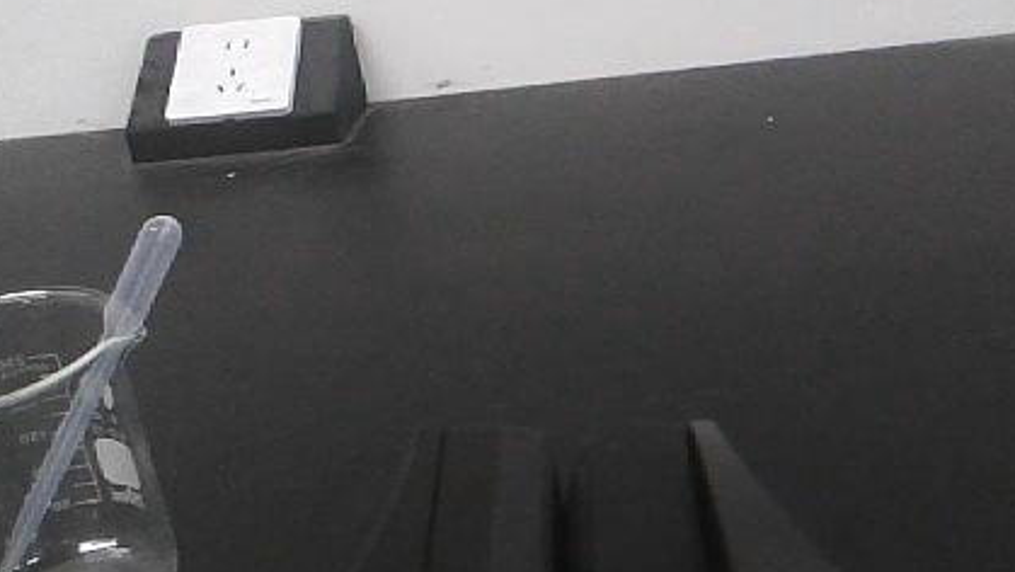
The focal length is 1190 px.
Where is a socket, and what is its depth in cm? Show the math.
Pixel: (245, 83)
Opposite edges: (134, 97), (361, 75)
Size in the image = sqrt((361 - 134)^2 + (97 - 75)^2) = 228 px
Actual size ≈ 15.2 cm
Distance = focal length * actual size / size in the image = 1190 * 15.2 / 228 = 79.3 cm
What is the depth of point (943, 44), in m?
0.84
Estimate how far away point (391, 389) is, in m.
0.49
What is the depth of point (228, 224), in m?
0.69
